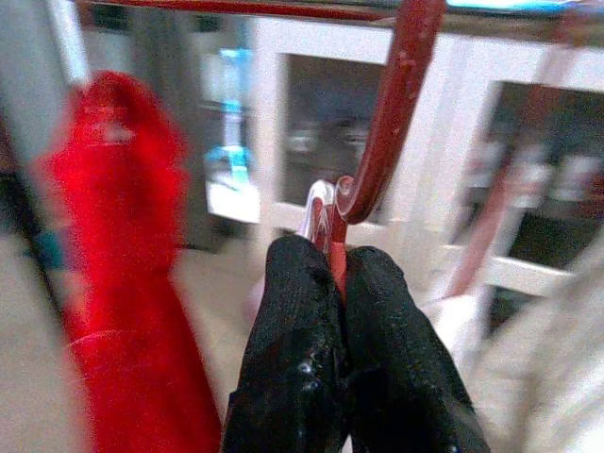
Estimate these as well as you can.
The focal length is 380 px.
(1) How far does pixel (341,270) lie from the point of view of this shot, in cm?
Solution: 8.1cm.
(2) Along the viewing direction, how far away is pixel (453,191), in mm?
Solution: 698mm.
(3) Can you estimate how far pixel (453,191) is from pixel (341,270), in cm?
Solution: 67.9cm.
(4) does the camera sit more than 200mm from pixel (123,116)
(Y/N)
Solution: Y.
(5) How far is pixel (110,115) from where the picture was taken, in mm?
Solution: 268mm.
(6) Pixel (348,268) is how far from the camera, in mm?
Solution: 81mm.
